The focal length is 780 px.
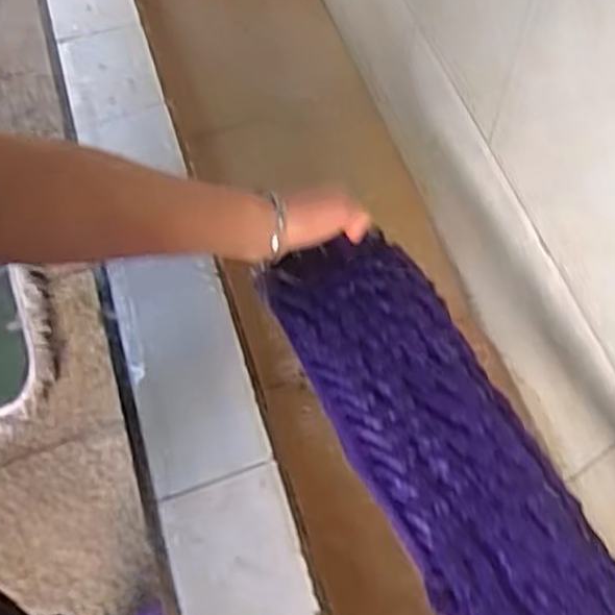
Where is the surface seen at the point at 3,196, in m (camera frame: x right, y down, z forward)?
(-0.156, -0.060, 0.413)

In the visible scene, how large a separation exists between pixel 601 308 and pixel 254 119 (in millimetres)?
587

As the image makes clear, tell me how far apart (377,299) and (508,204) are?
21.4 centimetres

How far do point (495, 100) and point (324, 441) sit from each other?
1.355ft

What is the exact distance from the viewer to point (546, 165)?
2.107ft

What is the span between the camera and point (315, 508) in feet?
2.86

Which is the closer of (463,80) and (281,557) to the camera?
(281,557)

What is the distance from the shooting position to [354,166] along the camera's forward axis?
1.00 metres

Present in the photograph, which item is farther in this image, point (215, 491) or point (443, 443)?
point (215, 491)

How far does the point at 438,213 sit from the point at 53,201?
0.56 meters

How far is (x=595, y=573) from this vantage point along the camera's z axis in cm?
52.1

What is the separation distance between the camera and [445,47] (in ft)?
2.51

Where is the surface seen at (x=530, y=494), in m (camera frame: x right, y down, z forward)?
(0.148, 0.117, 0.539)

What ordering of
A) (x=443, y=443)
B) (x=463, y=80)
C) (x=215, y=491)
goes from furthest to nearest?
(x=463, y=80)
(x=215, y=491)
(x=443, y=443)

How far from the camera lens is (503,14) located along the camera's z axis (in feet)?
1.99

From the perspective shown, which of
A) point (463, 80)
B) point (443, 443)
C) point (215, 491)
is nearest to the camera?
point (443, 443)

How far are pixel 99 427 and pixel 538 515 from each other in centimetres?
106.0

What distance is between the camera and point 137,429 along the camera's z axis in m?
0.62

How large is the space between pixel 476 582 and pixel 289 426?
1.389 ft

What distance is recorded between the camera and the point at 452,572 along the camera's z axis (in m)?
0.49

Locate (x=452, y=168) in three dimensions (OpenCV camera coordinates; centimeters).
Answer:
(16.3, -15.6, 84.4)

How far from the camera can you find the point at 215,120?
41.36 inches
